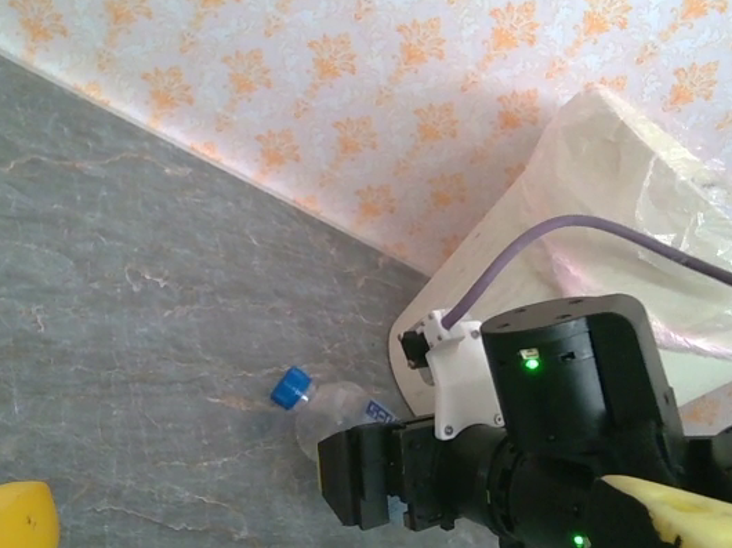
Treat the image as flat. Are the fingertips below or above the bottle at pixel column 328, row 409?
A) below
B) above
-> A)
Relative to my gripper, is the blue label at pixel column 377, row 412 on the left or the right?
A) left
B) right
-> B)
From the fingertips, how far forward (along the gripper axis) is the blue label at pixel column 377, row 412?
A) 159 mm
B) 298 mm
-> B)
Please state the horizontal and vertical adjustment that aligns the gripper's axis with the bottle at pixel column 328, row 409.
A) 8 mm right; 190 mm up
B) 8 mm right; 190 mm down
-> B)
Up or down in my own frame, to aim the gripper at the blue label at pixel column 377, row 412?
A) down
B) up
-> A)
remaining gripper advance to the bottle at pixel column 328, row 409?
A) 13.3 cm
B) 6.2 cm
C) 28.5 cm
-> C)
